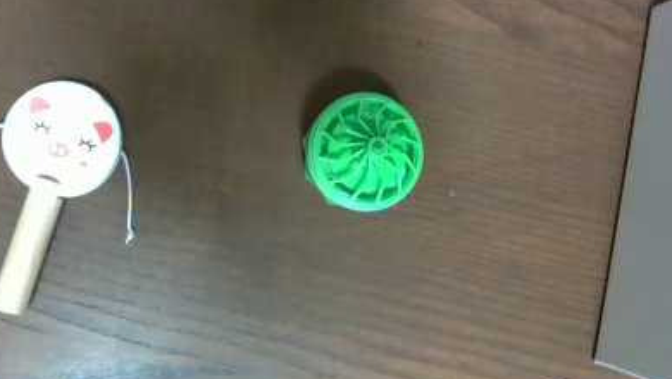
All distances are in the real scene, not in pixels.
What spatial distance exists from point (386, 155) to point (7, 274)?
169mm

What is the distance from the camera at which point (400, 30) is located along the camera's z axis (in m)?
0.282

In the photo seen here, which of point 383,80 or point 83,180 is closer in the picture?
point 83,180

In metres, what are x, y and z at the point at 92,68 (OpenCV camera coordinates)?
(-0.110, -0.055, 0.241)

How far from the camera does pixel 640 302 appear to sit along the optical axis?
0.928 feet

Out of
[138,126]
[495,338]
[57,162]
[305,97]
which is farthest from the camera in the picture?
[495,338]

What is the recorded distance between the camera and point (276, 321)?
0.260 m

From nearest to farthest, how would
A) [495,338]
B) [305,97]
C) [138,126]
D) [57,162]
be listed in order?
1. [57,162]
2. [138,126]
3. [305,97]
4. [495,338]

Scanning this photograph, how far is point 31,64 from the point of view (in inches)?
9.23

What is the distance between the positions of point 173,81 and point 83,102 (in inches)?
1.63

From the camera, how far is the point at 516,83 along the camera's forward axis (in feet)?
0.976

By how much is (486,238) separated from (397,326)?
0.206 feet

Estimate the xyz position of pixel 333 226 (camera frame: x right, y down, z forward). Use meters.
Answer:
(-0.002, 0.018, 0.269)

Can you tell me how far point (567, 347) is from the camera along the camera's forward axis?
300 millimetres

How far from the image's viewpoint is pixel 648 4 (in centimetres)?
31.9

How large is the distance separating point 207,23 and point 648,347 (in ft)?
0.818

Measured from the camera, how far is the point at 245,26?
0.857ft

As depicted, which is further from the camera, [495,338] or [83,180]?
[495,338]

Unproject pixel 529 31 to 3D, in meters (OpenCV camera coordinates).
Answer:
(0.095, -0.079, 0.300)

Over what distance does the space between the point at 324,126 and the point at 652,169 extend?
0.539 ft

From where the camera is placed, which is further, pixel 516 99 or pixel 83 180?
pixel 516 99

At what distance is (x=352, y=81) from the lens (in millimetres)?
274

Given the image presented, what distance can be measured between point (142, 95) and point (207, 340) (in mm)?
116
